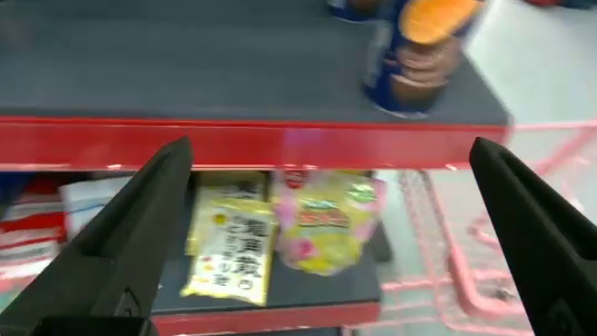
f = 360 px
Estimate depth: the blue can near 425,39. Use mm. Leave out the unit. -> 246
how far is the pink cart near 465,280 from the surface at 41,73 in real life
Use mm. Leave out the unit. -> 477
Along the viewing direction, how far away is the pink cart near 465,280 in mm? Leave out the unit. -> 437
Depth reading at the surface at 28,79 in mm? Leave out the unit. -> 285
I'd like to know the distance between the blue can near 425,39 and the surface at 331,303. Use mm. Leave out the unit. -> 487
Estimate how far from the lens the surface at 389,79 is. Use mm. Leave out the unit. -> 278
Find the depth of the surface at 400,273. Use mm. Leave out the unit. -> 1195
